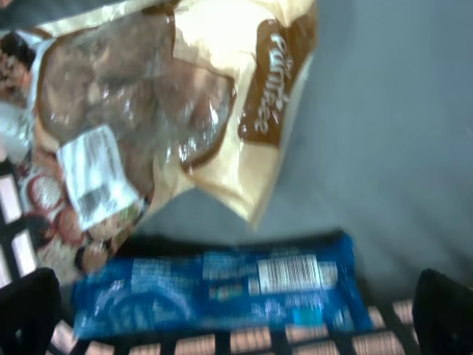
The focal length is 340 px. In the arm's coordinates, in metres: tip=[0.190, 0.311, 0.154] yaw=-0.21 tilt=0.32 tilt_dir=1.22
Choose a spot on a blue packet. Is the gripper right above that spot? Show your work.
Blue packet: at (227, 290)
Spot straight below the gripper: (222, 202)
Gap right in the picture ≈ 0.003 m
Gap up in the picture ≈ -0.054 m
Picture right, in the arm's axes = (cos(yaw), sin(yaw)) = (cos(-0.21), sin(-0.21)) = (0.978, -0.208)
Picture up, in the arm's axes = (-sin(yaw), cos(yaw)) = (0.208, 0.978)
Move = gap right · picture right + gap up · picture up = 0.003 · (0.978, -0.208) + (-0.054) · (0.208, 0.978) = (-0.008, -0.053) m
New position = tip + move = (0.190, 0.311) + (-0.008, -0.053) = (0.182, 0.258) m
Length of the move = √((-0.008)² + (-0.053)²) = 0.054 m
Lined up (within 0.02 m)? 0.054 ≥ 0.02, so no
